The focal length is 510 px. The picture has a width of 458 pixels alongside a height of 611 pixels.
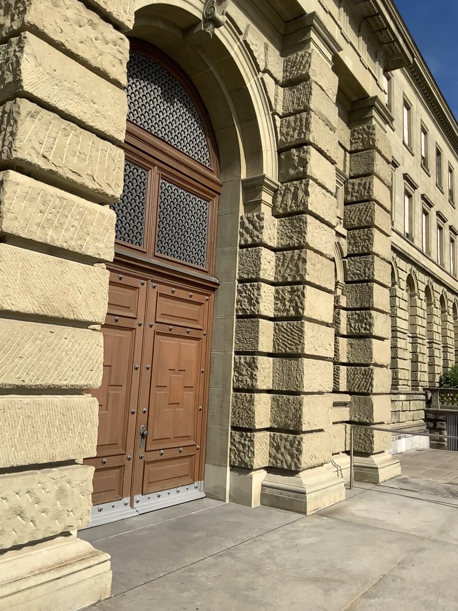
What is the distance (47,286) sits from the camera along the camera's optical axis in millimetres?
3623

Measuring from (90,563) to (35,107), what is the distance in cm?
327

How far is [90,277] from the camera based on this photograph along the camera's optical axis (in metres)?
3.95

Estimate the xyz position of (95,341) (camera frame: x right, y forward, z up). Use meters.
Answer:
(-1.04, 3.97, -0.33)

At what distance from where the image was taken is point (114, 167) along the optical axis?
407cm

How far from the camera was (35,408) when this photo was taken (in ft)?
11.5

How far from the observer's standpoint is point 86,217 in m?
3.90

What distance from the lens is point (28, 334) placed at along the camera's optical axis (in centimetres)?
350

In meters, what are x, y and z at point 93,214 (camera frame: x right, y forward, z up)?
(-1.05, 3.94, 0.65)

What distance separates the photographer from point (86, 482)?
3791 millimetres

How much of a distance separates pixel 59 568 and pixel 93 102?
3427 millimetres

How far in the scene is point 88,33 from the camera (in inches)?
159

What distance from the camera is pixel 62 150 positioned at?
3.72 m

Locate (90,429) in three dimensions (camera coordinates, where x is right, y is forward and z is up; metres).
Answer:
(-1.05, 3.88, -1.00)
